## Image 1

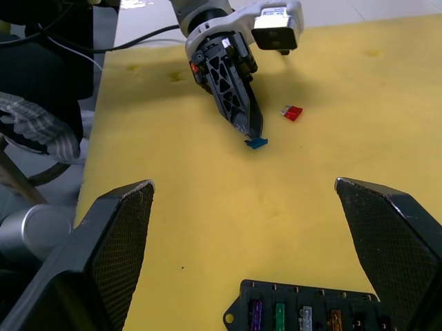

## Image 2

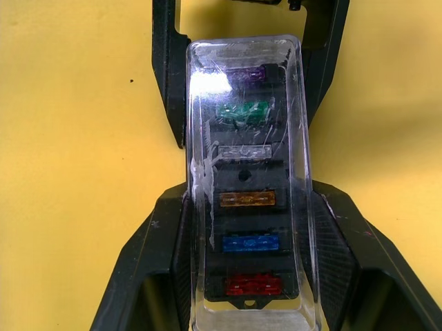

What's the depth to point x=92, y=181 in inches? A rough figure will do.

~5 inches

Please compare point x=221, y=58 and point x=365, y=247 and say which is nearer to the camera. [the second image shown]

point x=365, y=247

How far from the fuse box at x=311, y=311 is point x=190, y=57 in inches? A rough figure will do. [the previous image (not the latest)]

~10 inches

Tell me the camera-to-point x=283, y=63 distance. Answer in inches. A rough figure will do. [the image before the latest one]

~13 inches

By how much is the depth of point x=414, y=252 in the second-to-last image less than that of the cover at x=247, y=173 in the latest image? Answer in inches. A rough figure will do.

1 inch

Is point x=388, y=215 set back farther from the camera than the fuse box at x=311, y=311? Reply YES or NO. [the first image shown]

NO

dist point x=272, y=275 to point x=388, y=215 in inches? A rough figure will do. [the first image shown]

~6 inches

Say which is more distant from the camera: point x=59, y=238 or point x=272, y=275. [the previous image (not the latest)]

point x=59, y=238

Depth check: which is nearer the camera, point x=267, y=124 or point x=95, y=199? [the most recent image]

point x=267, y=124

